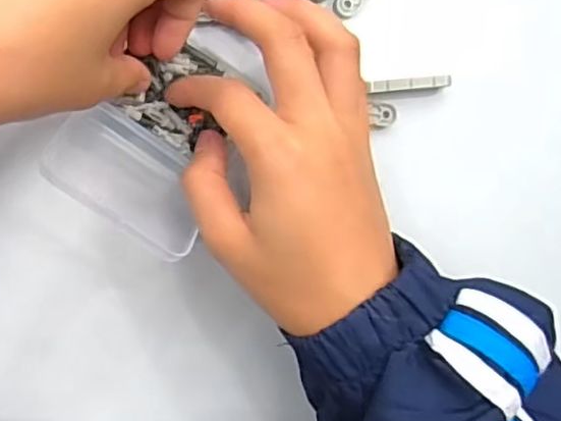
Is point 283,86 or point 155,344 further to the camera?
point 155,344

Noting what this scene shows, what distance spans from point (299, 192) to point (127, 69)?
8.5 centimetres

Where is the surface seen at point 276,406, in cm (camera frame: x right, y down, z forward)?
(-0.4, 10.2, 33.9)

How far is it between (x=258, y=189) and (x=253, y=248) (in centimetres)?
2.5

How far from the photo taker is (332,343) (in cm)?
25.8

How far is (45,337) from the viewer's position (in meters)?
0.308

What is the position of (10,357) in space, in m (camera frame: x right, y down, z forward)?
(-0.136, 0.075, 0.302)

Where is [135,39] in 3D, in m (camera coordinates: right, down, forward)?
(-0.065, -0.076, 0.274)

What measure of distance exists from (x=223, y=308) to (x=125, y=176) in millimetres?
84

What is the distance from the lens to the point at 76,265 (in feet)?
1.018

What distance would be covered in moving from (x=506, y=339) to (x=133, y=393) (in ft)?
0.585

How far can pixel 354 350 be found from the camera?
25.9cm

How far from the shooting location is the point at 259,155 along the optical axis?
24.9 cm

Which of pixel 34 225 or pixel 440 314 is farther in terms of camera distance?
pixel 34 225

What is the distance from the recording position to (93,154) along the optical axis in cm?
30.7

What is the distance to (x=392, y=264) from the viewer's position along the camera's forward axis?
27.7 cm

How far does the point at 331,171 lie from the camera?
10.07 inches

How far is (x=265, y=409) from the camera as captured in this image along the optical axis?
33.8cm

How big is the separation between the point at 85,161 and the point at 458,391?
193mm

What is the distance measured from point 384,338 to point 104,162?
0.509 ft

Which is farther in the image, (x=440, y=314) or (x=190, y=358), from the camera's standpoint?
(x=190, y=358)
